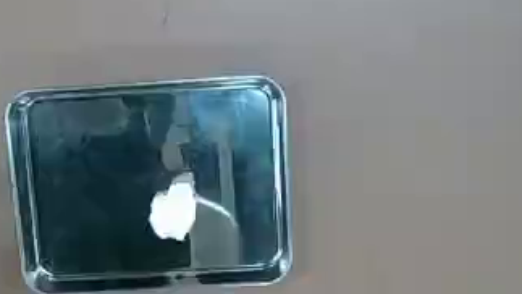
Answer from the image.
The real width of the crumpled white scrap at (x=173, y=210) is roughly 4.3 cm.
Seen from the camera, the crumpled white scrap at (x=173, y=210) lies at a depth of 61.4 cm.
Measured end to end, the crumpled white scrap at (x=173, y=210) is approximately 6.3 cm.
